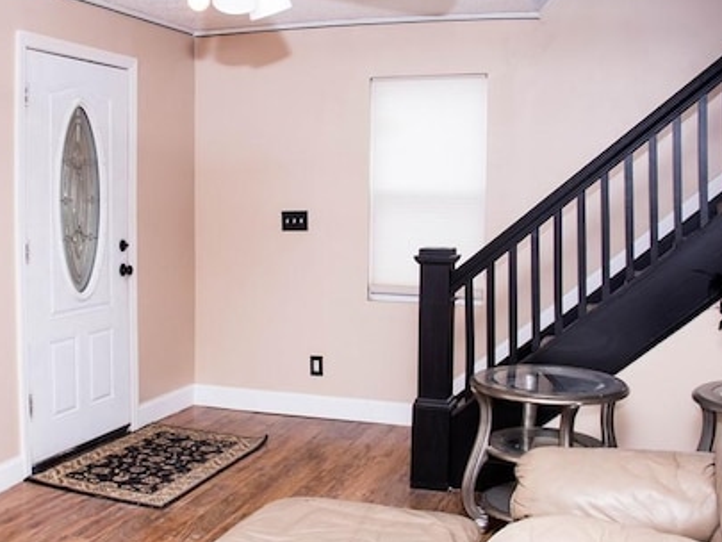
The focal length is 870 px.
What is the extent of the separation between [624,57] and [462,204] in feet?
3.77

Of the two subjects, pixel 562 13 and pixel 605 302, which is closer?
pixel 605 302

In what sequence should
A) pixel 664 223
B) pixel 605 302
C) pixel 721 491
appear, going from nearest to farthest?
pixel 721 491, pixel 605 302, pixel 664 223

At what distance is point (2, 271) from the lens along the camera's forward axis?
384cm

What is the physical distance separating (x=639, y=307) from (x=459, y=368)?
1.54 metres

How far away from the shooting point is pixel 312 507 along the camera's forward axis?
2.74m

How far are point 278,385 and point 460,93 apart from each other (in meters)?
2.09

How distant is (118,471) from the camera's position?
13.6 ft

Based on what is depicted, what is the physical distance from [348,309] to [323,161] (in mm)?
907

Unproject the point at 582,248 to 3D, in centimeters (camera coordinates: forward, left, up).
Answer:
(378, -94, 9)

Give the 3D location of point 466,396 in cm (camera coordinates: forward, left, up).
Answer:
(406, -48, -58)

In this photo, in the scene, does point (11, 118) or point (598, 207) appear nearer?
point (11, 118)

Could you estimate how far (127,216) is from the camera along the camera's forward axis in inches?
188

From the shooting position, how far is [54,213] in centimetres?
417

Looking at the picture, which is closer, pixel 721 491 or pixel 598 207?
pixel 721 491

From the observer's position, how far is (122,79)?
15.3 feet

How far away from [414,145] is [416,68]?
1.43 ft

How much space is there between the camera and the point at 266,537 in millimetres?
2490

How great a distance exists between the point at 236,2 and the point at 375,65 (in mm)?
2765

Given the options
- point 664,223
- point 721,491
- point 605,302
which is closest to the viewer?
point 721,491

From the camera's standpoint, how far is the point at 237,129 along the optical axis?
537 cm

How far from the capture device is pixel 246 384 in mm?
5491

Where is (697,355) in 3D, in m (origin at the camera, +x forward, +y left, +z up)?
(3.76, -1.41, -0.36)
